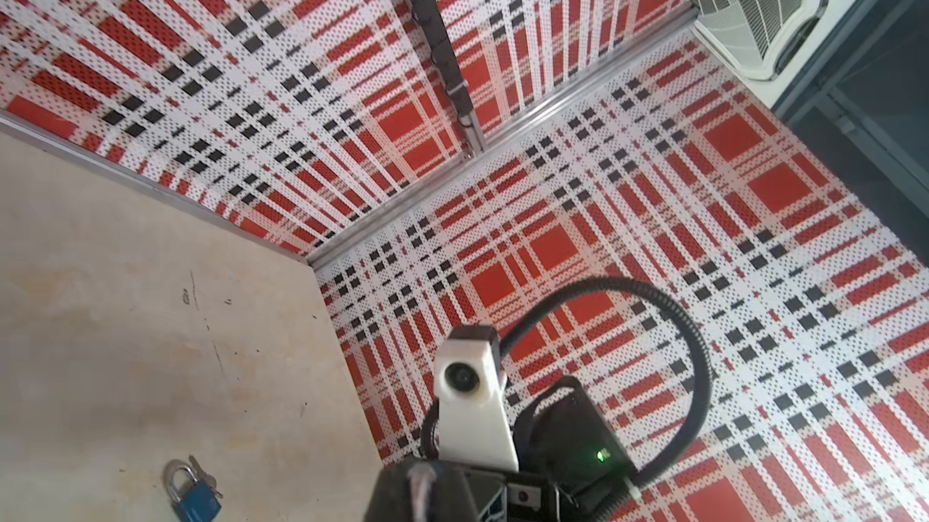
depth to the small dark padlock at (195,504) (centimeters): 40.4
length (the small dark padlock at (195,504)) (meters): 0.066
